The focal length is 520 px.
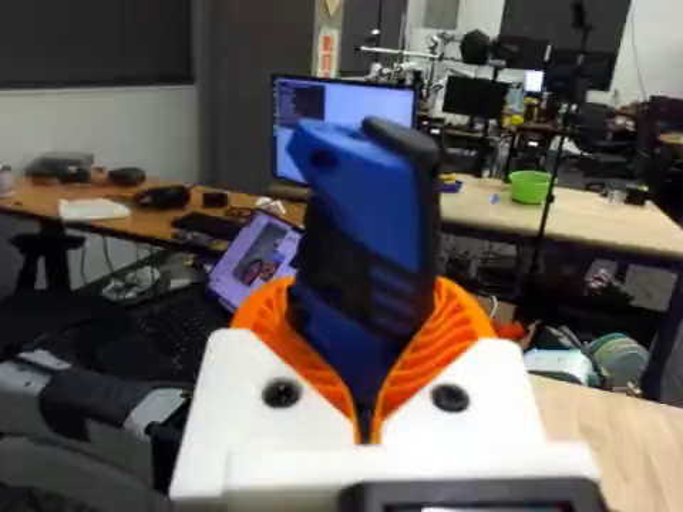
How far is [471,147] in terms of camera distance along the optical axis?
5705mm

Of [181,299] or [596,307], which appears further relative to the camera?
[596,307]

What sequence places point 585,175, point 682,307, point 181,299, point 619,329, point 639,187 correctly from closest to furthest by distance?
1. point 181,299
2. point 682,307
3. point 619,329
4. point 639,187
5. point 585,175

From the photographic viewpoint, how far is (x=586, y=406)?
2.730ft

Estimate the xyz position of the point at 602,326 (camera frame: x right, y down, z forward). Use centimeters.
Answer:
(139.1, 37.5, 276.1)

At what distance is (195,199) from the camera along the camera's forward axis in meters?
1.98

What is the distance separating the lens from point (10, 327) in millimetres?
1568

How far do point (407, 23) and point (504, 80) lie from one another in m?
1.39

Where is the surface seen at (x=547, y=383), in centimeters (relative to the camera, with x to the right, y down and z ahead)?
(35.0, 21.7, 88.4)

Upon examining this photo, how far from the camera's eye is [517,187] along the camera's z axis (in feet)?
10.03

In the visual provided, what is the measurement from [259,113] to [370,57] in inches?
129.25

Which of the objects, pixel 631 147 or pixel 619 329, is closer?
pixel 619 329

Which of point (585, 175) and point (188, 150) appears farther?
point (585, 175)

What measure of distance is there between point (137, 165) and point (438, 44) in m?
4.78

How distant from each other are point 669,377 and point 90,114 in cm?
322.8

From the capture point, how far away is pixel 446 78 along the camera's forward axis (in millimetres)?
6314

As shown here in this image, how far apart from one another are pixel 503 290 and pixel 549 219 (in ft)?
2.42

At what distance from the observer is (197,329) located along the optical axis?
0.91 metres

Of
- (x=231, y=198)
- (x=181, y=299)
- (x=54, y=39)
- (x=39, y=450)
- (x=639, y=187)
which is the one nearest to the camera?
(x=39, y=450)

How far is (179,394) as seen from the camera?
435 mm

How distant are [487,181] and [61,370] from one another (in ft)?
11.06

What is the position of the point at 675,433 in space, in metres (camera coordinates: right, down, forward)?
(0.508, 0.270, 0.790)

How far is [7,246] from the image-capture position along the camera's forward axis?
2.09 meters
